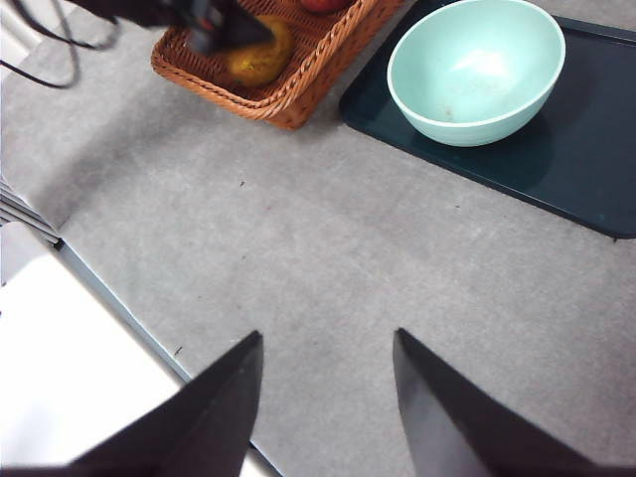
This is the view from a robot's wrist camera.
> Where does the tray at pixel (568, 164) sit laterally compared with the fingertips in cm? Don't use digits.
Right: seventeen centimetres.
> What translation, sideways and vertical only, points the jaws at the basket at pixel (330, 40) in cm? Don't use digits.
Right: zero centimetres, up: nine centimetres.
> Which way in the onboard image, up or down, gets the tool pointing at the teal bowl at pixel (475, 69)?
Up.
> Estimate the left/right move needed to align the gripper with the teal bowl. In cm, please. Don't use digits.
Right: twelve centimetres.
